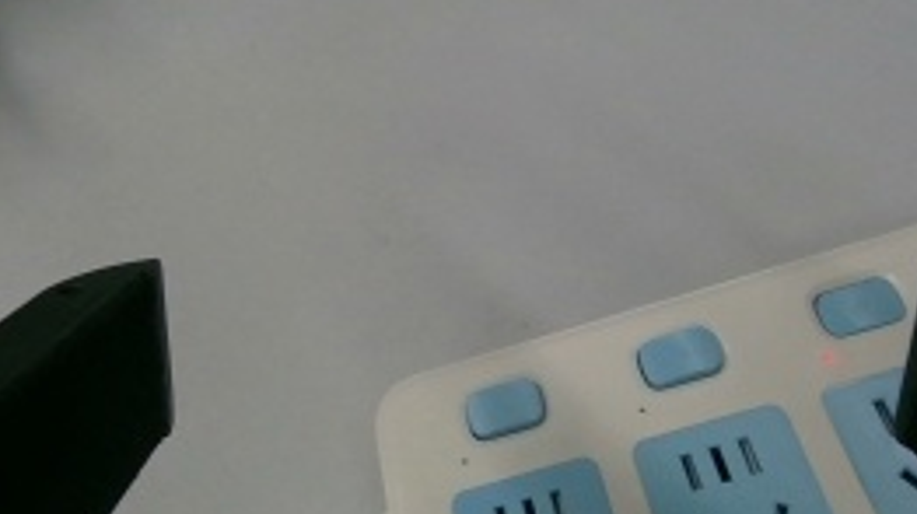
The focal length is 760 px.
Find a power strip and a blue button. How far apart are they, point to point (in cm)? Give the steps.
Power strip: pixel (652, 480), depth ≈ 16.2 cm
Blue button: pixel (680, 358), depth ≈ 17.3 cm
Difference in the image plane ≈ 2.6 cm
Depth difference = 17.3 - 16.2 = 1.1 cm
Straight-line distance = sqrt(difference in the image plane^2 + depth difference^2) = sqrt(2.6^2 + 1.1^2) = 2.8 cm
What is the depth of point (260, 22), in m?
0.32
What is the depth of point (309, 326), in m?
0.24
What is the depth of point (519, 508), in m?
0.17
